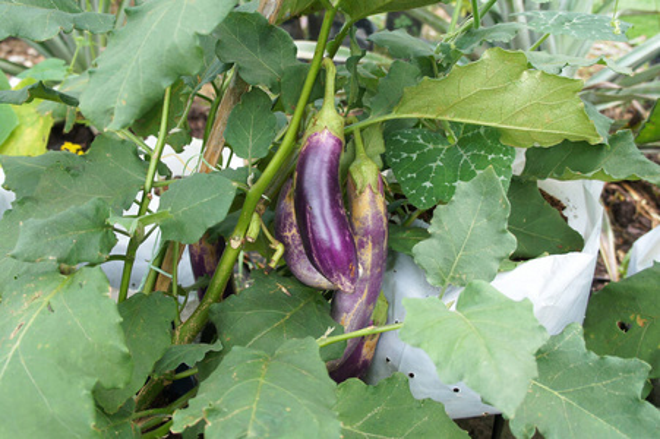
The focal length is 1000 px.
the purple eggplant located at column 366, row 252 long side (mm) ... 202
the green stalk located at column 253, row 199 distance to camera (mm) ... 840
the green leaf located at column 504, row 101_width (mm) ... 75
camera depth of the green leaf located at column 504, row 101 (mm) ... 860
